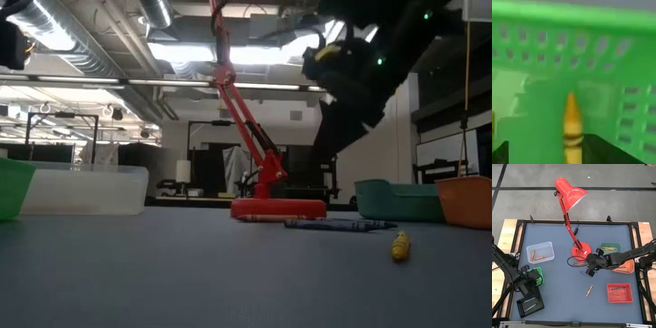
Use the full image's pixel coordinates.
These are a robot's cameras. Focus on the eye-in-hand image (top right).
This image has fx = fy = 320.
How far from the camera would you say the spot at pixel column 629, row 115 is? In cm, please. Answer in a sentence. From the viewpoint of this photo, the spot at pixel column 629, row 115 is 14.2cm away.
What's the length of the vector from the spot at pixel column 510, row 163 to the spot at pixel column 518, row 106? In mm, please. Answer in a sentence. Going straight from the spot at pixel column 510, row 163 to the spot at pixel column 518, row 106 covers 29mm.
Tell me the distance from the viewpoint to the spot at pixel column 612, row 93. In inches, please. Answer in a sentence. The distance between the lens and the spot at pixel column 612, row 93 is 6.2in.
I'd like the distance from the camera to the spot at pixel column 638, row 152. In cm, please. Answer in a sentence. From where the picture was taken, the spot at pixel column 638, row 152 is about 12.9cm away.
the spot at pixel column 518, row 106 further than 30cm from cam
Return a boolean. False
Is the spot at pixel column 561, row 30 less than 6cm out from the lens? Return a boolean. False
